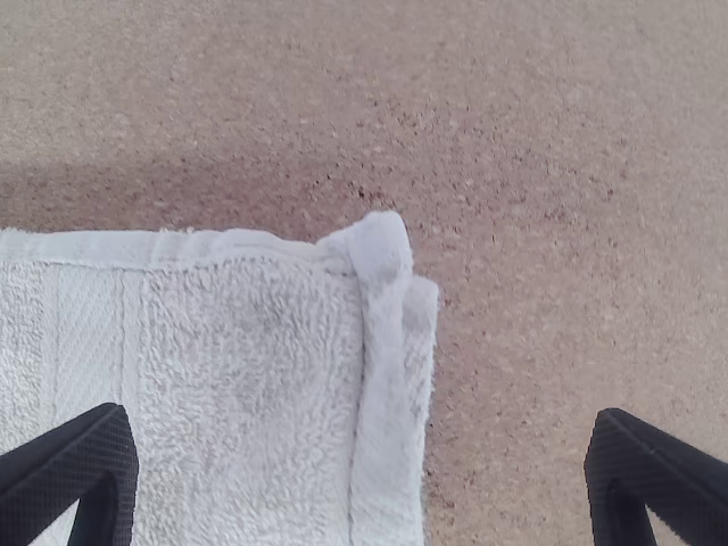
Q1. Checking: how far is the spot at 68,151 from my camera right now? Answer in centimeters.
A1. 15.4 cm

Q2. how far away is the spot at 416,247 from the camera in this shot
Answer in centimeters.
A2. 15.8 cm

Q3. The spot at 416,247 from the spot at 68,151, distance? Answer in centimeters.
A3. 10.1 cm

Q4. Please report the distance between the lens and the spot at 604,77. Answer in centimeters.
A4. 17.0 cm

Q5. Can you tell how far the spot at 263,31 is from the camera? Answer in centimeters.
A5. 16.2 cm

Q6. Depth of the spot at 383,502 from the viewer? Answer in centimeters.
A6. 14.9 cm

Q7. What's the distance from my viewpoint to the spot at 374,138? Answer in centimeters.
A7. 16.1 cm

